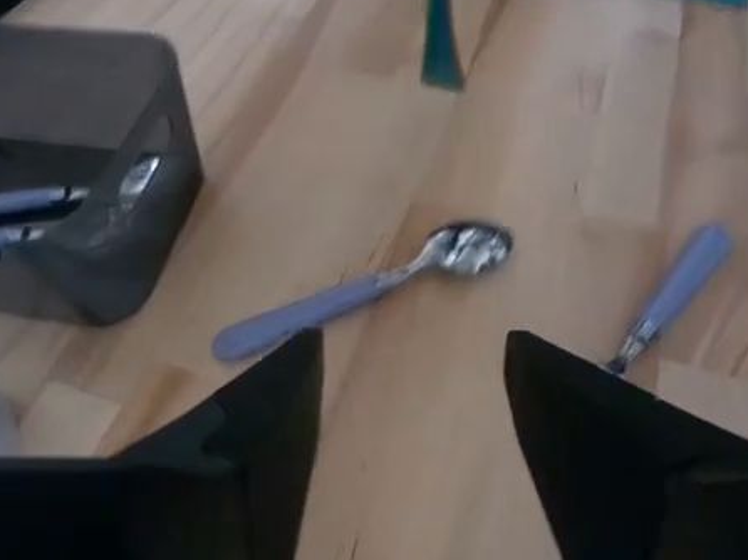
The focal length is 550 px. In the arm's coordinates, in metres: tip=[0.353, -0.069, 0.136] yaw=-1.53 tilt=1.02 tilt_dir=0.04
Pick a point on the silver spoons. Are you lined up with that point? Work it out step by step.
Silver spoons: at (361, 290)
Going straight down, the gripper lands at: (397, 528)
Error right in the image ≈ -0.016 m
Error up in the image ≈ 0.109 m
Image right, in the arm's axes = (cos(yaw), sin(yaw)) = (cos(-1.53), sin(-1.53)) = (0.041, -0.999)
Image up, in the arm's axes = (-sin(yaw), cos(yaw)) = (0.999, 0.041)
Move = error right × image right + error up × image up = -0.016 × (0.041, -0.999) + 0.109 × (0.999, 0.041) = (0.108, 0.020) m
Goal = tip + move = (0.353, -0.069) + (0.108, 0.020) = (0.461, -0.049) m
Length of the move = √(0.108² + 0.020²) = 0.110 m
Lined up (within 0.02 m)? 0.110 ≥ 0.02, so no
